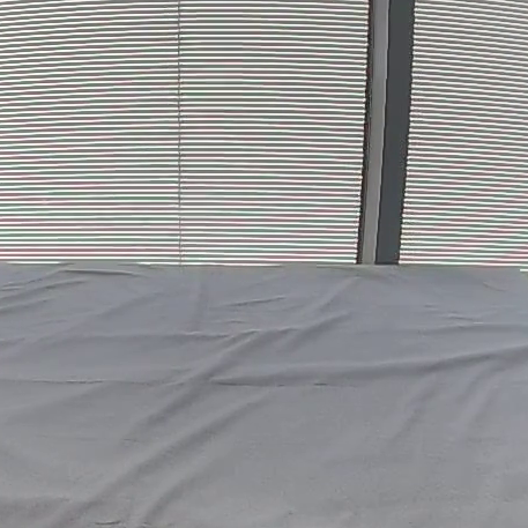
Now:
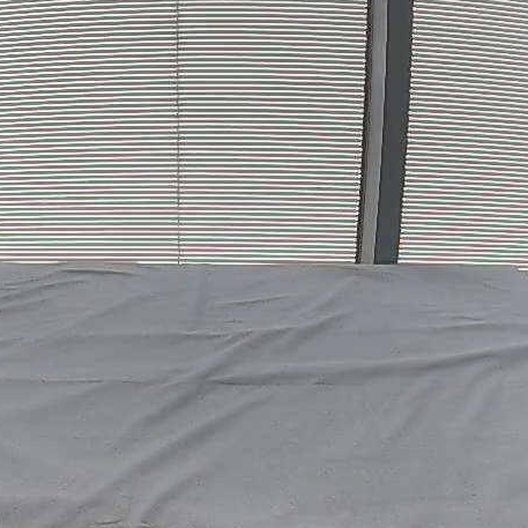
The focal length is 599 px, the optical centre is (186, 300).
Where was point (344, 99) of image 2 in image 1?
[345, 100]
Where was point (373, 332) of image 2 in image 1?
[375, 332]
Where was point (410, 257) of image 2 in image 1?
[412, 257]
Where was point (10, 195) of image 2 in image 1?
[12, 196]
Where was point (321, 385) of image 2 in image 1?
[322, 385]
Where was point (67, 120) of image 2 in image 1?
[69, 121]
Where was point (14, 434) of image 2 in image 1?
[15, 435]
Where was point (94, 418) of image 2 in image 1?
[95, 419]
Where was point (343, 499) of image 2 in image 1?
[344, 500]
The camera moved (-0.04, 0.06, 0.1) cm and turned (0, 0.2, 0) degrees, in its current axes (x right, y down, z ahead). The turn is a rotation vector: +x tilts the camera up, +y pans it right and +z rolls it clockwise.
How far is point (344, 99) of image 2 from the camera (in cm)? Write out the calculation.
Same point in image 1: (345, 100)
Lens distortion: too large to triangulate
Depth ≈ 148.4 cm
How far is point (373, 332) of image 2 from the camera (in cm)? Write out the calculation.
Same point in image 1: (375, 332)
Lens distortion: small
Without the rotation = (375, 332) rotated by (0, -0.2, 0) degrees = (373, 332)
Disparity in x = 373 − 373 = 0 px, too small to triangulate
Depth ≈ 99.8 cm
